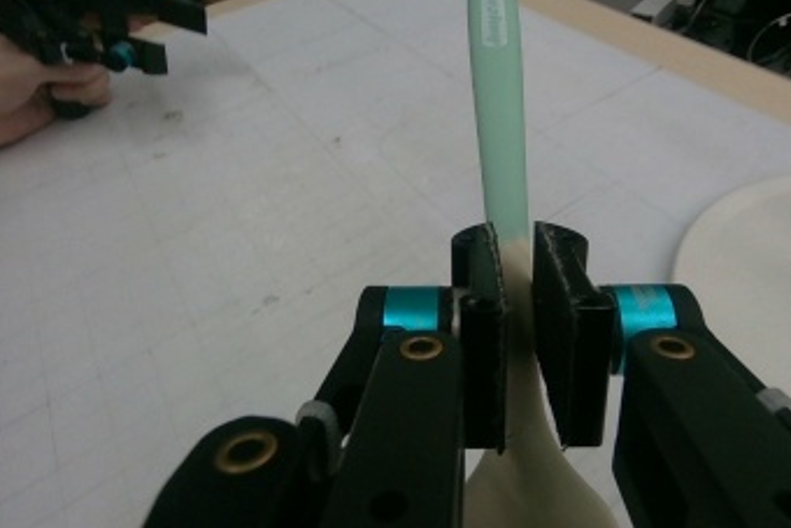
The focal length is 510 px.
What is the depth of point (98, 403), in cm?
24.3
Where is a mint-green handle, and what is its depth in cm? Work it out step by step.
Position in the image: (494, 31)
Opposite edges: (476, 106), (522, 103)
Apparent size = √((522 - 476)² + (106 - 103)²) = 46 px
Physical size ≈ 1.0 cm
Depth = focal length · physical size / apparent size = 510 · 1.0 / 46 = 11.1 cm
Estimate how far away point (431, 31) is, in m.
0.483
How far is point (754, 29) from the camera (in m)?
1.519
